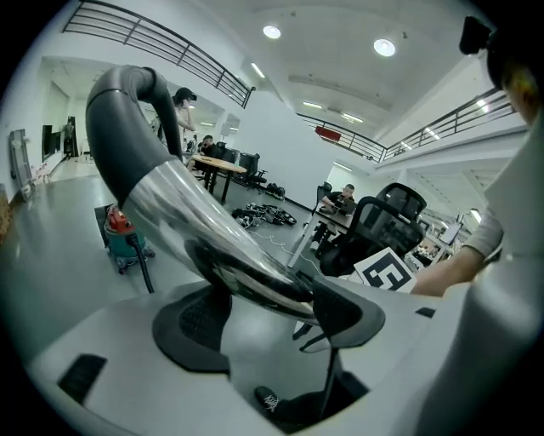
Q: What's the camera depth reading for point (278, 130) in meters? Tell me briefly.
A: Roughly 4.03 metres from the viewpoint.
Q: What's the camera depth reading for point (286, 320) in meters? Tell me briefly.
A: Roughly 0.88 metres from the viewpoint.
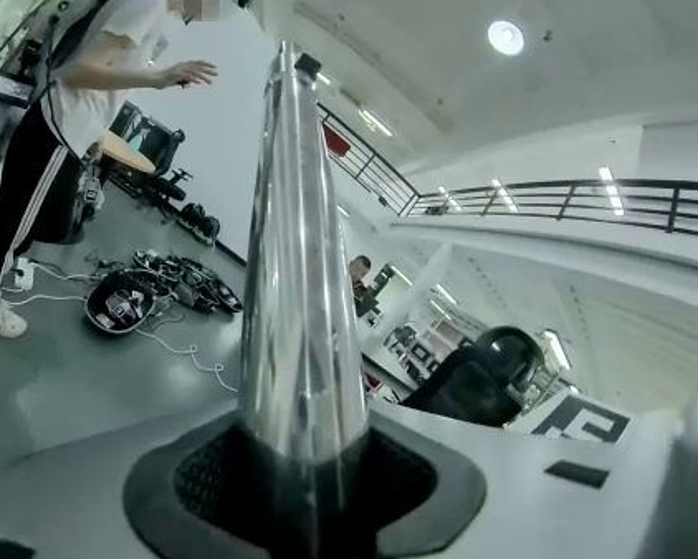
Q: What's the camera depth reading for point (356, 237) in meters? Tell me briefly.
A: Roughly 6.80 metres from the viewpoint.
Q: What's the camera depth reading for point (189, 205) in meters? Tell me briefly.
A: Roughly 3.16 metres from the viewpoint.
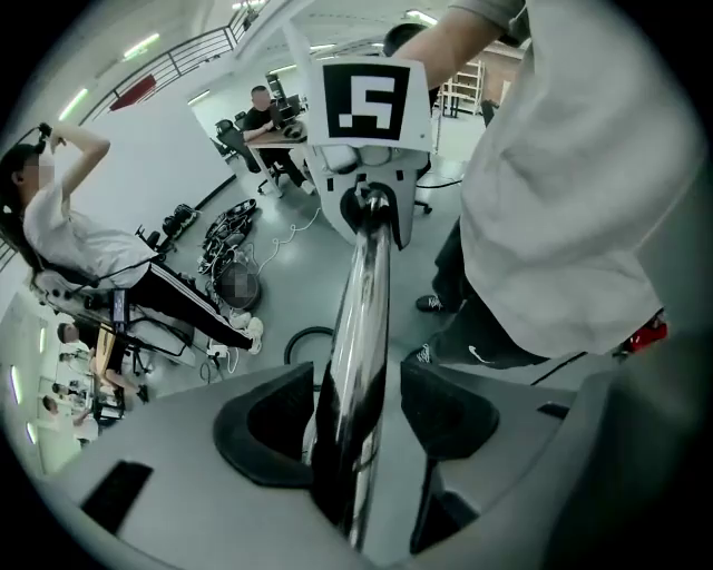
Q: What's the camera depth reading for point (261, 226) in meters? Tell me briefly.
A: Roughly 1.67 metres from the viewpoint.
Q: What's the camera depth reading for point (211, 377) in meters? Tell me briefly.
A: Roughly 0.97 metres from the viewpoint.
